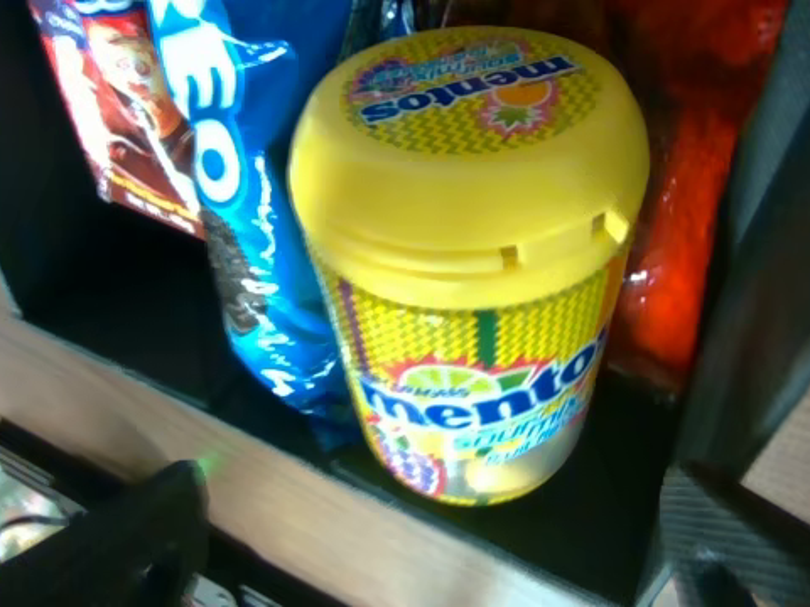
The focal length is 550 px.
- To slide the blue Oreo pack toward the centre of the photo, which side of it should I push, left or right?
- left
- If the photo were cut along a vertical line running between the lid and the blue Oreo pack, which piece would hold the lid, the right or left one?
- right
